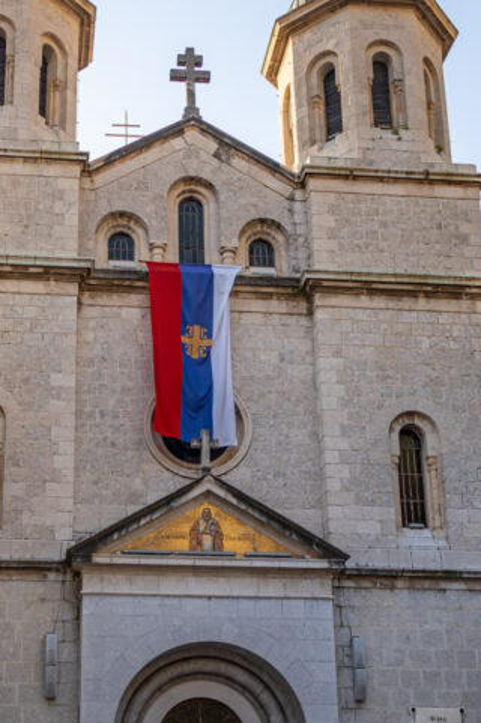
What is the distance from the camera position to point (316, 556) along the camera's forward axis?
2002cm

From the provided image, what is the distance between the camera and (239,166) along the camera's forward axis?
24717 mm

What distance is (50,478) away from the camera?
67.2ft

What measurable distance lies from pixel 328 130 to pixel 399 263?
14.2 ft

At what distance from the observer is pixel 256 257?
79.6 feet

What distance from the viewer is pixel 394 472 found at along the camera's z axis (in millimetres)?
21962

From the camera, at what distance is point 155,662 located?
19.2 meters

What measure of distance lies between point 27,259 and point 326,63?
9319 millimetres

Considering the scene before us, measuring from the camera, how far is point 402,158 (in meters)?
25.4

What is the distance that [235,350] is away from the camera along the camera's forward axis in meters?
22.7

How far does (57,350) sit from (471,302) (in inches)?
342

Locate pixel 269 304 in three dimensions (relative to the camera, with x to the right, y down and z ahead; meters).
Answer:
(0.58, -1.15, 23.18)

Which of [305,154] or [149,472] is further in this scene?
[305,154]

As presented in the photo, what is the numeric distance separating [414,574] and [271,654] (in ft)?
11.1

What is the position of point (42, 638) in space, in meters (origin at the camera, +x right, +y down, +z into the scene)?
(-3.53, 4.95, 19.17)

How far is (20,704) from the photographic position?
18603mm

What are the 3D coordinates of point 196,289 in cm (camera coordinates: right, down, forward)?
(-89, -140, 2200)

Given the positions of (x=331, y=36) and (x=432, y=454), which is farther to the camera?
(x=331, y=36)

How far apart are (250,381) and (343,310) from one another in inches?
96.9

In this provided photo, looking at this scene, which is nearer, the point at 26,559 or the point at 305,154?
the point at 26,559

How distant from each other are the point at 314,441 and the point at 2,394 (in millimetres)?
6237
